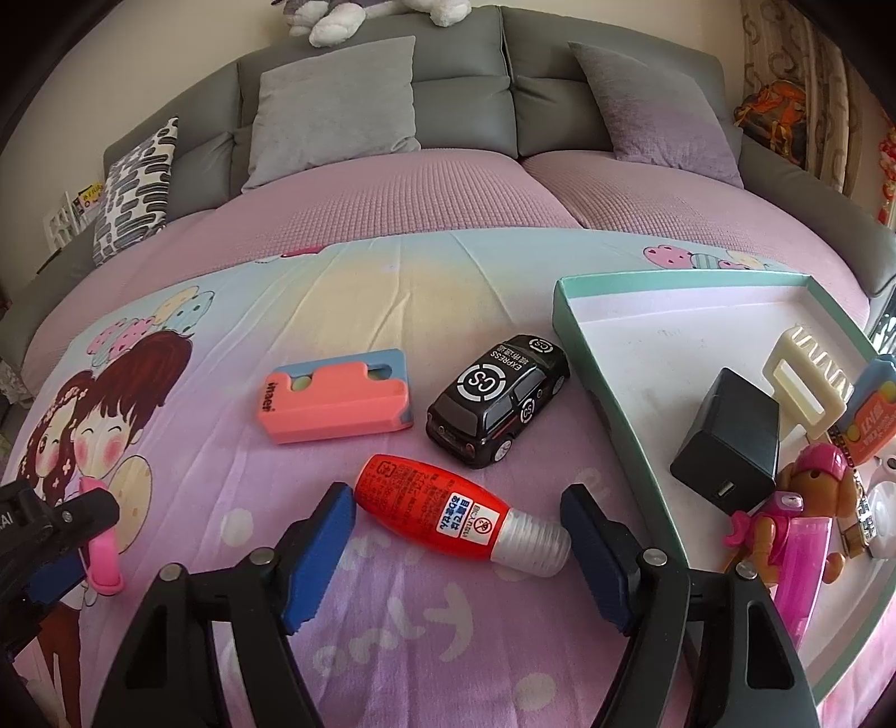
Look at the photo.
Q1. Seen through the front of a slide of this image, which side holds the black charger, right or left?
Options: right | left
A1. right

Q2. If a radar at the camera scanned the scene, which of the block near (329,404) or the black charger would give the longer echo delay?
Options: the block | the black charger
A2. the block

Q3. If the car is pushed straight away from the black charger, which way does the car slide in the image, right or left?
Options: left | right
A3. left

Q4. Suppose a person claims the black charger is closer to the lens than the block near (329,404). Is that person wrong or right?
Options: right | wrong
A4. right

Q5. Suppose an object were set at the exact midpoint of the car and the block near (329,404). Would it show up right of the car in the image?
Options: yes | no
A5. no

